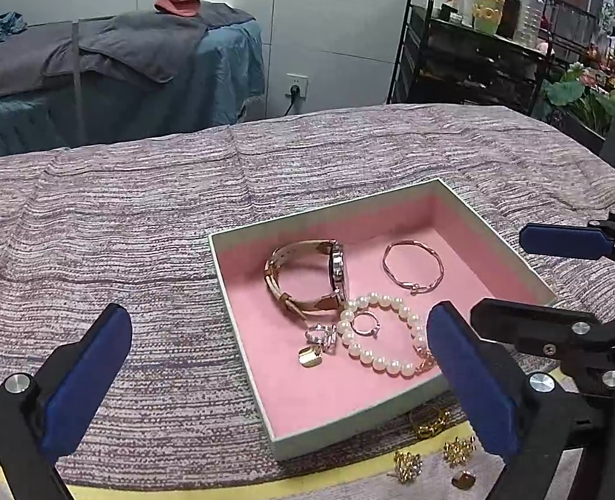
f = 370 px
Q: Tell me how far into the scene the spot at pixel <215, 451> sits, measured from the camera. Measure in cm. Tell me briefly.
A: Maybe 18.7 cm.
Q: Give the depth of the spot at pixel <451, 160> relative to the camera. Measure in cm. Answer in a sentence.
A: Its depth is about 41.1 cm.
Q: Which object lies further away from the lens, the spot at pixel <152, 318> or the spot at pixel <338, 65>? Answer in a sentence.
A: The spot at pixel <338, 65> is the farther one.
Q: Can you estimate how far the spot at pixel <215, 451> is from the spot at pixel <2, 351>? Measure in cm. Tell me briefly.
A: Somewhere around 16.7 cm.
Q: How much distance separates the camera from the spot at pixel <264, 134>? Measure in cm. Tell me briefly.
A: About 44.1 cm from the camera.
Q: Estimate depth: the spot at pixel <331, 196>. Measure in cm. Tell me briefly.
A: Roughly 35.6 cm.
